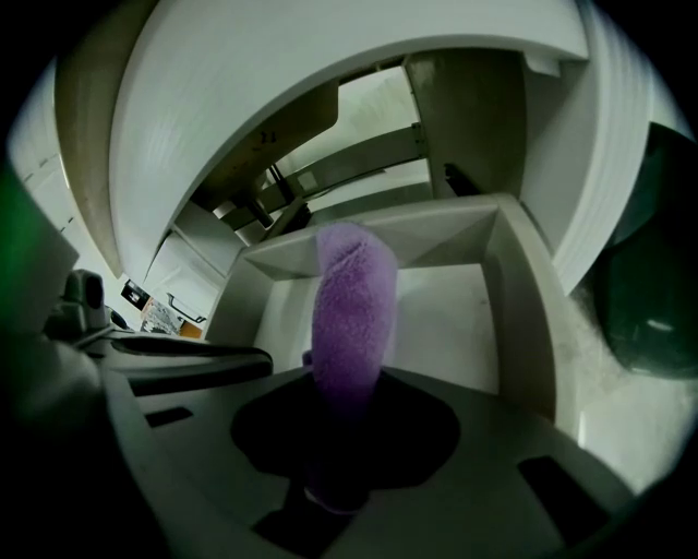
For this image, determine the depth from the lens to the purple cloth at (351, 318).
0.073 m
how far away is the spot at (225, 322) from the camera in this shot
0.139 m
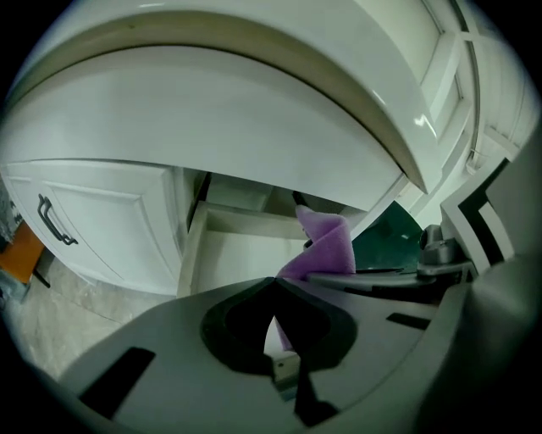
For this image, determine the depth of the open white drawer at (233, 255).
0.196 m
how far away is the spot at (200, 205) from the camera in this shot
0.163 m
